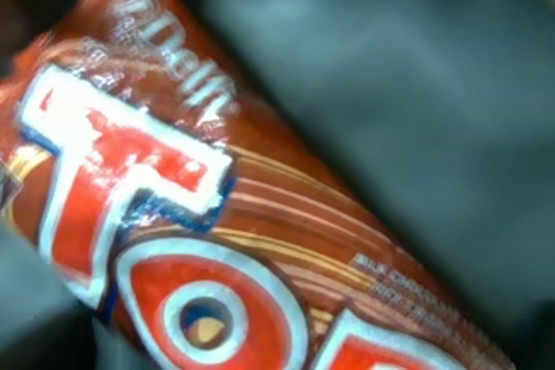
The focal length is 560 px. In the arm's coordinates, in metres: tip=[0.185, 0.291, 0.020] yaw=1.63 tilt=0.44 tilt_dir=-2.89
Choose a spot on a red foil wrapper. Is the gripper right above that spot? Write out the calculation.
Red foil wrapper: at (198, 227)
Spot straight below the gripper: (304, 331)
Error right in the picture ≈ -0.016 m
Error up in the picture ≈ 0.019 m
Picture right, in the arm's axes = (cos(yaw), sin(yaw)) = (cos(1.63), sin(1.63)) = (-0.059, 0.998)
Picture up, in the arm's axes = (-sin(yaw), cos(yaw)) = (-0.998, -0.059)
Move = error right · picture right + error up · picture up = -0.016 · (-0.059, 0.998) + 0.019 · (-0.998, -0.059) = (-0.018, -0.017) m
Goal = tip + move = (0.185, 0.291) + (-0.018, -0.017) = (0.167, 0.274) m
Length of the move = √((-0.018)² + (-0.017)²) = 0.025 m
Lined up (within 0.02 m)? 0.025 ≥ 0.02, so no
